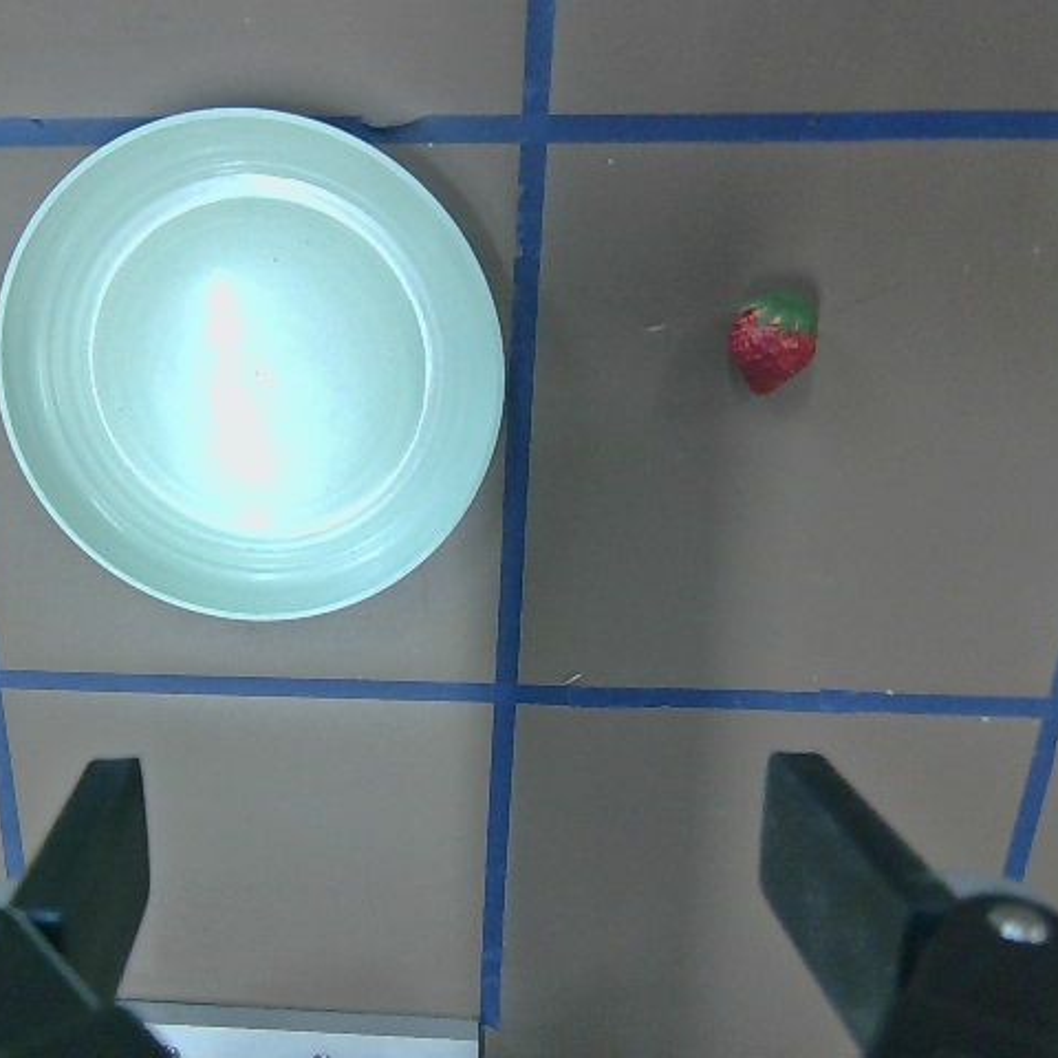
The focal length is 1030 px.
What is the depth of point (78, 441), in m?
0.42
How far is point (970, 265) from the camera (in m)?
0.39
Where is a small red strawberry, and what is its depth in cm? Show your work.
Position in the image: (774, 329)
Endpoints: (736, 363), (815, 310)
Apparent size = √((815 − 736)² + (363 − 310)²) = 95 px
Physical size ≈ 3.7 cm
Depth = focal length × physical size ÷ apparent size = 1030 × 3.7 ÷ 95 = 40.1 cm
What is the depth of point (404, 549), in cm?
41.9
